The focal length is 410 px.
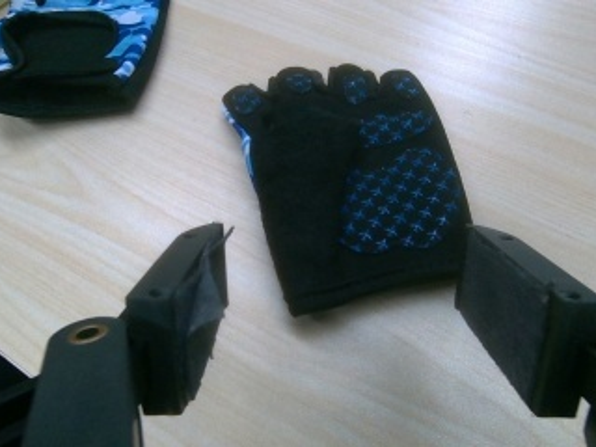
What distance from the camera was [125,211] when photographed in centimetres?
16.9

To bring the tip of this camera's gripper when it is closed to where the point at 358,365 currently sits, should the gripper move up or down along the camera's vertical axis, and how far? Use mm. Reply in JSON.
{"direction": "down", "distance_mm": 41}

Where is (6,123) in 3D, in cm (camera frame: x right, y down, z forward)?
(-14.2, -4.9, 19.8)

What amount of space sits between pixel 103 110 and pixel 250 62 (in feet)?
0.251

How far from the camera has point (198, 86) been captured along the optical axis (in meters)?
0.205

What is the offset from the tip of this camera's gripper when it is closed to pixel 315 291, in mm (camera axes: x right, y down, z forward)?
(-5, 17, 25)

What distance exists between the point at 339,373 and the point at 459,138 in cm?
11.5

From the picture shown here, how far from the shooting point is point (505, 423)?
123 mm

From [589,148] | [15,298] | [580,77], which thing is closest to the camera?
[15,298]

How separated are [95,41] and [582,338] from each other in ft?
0.765

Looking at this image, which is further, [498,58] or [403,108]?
[498,58]

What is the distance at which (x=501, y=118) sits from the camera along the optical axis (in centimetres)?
18.5

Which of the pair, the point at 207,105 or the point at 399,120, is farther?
the point at 207,105

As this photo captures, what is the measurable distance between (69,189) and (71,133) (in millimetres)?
33

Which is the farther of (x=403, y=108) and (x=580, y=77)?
(x=580, y=77)

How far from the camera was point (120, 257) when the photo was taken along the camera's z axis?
0.520 ft

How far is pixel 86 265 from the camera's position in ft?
0.518

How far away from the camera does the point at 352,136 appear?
0.159m

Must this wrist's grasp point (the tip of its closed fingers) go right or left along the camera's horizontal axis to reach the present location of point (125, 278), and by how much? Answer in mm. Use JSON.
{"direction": "left", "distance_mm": 76}

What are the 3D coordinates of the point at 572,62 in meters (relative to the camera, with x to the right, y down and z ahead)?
(0.139, -0.082, 0.201)

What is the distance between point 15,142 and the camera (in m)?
0.192

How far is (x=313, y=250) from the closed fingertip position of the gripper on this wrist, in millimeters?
30

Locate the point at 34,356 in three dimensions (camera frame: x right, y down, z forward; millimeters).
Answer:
(-91, 46, 141)

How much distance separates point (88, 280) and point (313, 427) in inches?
3.88

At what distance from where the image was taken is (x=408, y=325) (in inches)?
5.51

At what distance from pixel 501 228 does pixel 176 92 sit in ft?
0.535

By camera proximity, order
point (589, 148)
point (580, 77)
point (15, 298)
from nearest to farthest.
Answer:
point (15, 298), point (589, 148), point (580, 77)
